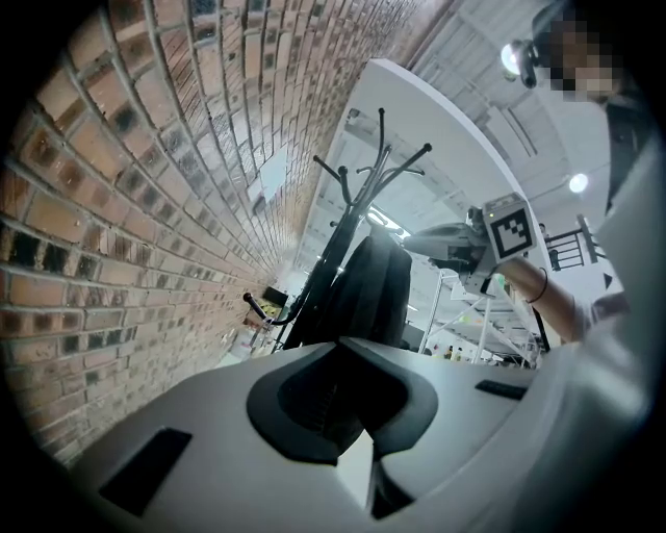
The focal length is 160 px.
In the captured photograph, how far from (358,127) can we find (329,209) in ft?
4.80

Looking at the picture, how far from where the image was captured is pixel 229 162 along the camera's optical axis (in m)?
0.38

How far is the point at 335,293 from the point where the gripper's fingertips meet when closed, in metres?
0.16

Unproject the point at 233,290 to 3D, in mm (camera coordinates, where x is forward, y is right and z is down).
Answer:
(1032, -737, 191)

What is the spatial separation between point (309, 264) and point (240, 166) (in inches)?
149.18

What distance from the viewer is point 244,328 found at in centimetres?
182.6

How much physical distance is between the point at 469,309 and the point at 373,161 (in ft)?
6.20

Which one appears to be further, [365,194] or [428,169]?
[428,169]

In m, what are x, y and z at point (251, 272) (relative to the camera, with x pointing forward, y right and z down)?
(1.242, -0.702, 0.062)

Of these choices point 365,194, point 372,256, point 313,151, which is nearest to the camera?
point 372,256

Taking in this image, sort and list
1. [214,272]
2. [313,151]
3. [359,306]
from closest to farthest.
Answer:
[359,306]
[214,272]
[313,151]

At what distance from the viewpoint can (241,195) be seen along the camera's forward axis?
55.1 centimetres

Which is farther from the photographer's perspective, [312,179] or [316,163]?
[312,179]

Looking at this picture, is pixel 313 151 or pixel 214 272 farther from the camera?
pixel 313 151

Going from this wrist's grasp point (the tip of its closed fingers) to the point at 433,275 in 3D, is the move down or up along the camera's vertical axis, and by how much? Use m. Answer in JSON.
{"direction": "down", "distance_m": 0.174}

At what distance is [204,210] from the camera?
397mm

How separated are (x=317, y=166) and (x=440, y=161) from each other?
1180mm

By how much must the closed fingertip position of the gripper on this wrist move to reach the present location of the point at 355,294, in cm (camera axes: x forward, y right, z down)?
(13.2, 2.5, -0.8)

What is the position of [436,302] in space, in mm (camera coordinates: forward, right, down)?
(1405, 1038, 380)

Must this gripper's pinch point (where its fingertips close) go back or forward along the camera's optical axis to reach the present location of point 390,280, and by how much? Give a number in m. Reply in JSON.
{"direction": "forward", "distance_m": 0.124}

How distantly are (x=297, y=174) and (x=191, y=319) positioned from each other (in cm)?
108.4

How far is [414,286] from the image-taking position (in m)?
3.64

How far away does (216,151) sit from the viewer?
30.7 cm

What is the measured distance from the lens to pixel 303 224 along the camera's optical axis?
8.495 feet

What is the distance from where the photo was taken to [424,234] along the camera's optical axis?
0.796 ft

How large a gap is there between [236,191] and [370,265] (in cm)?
57.3

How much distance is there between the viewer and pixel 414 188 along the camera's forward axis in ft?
5.79
